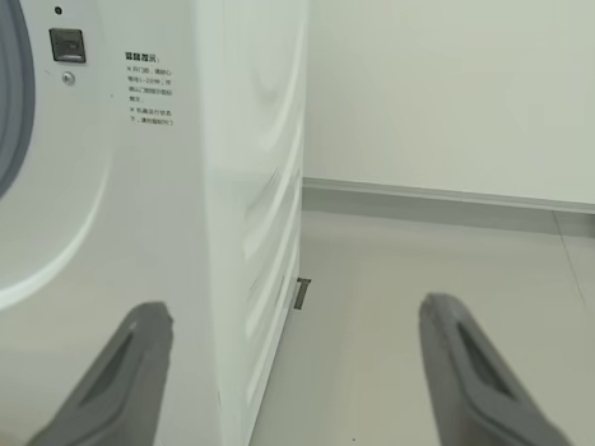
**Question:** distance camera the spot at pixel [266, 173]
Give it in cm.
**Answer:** 60.1 cm.

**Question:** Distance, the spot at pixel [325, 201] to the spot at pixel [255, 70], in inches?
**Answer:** 26.9 in.

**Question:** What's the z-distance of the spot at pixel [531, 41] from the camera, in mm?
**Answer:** 938 mm.

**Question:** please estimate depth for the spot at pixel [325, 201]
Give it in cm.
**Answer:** 118.0 cm.

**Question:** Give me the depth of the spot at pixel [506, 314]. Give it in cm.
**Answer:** 90.7 cm.

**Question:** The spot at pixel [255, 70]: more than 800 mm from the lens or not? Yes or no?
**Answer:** No.

